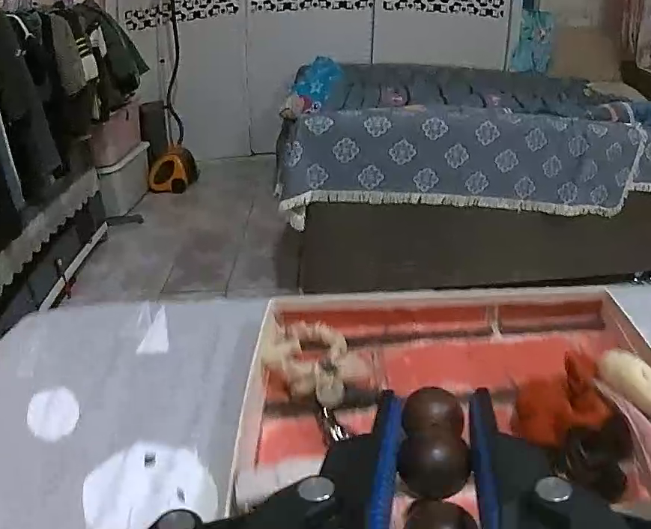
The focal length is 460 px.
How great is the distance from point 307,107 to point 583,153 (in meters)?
1.350

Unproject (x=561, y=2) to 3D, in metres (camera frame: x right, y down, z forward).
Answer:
(1.718, -2.112, 2.850)

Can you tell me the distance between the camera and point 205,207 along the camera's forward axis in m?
2.722

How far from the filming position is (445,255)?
159.2cm

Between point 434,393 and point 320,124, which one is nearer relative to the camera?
point 434,393

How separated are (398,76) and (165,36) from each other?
175.6 cm

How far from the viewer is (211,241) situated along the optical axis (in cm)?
232.1

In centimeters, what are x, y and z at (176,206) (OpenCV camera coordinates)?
(-93.8, -35.7, 275.4)

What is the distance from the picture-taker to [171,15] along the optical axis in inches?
105.03

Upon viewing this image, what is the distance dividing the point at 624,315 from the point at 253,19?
3284mm

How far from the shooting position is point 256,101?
128.34 inches

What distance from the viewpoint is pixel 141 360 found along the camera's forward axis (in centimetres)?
40.2

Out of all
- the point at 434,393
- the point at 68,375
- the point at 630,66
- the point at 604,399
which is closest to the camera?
the point at 434,393

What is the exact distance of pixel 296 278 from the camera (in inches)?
77.40

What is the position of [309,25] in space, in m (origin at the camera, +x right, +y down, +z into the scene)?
(-0.195, -1.700, 3.000)

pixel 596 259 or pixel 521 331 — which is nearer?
pixel 521 331

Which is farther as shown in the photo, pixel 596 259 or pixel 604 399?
pixel 596 259

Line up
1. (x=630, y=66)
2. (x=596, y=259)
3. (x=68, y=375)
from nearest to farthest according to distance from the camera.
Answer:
(x=68, y=375) < (x=596, y=259) < (x=630, y=66)

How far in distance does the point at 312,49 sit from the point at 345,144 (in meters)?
2.059

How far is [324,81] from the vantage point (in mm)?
2526

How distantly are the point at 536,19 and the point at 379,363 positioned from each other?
11.564 feet

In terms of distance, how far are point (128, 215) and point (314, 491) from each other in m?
2.876

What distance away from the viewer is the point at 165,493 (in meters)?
0.278
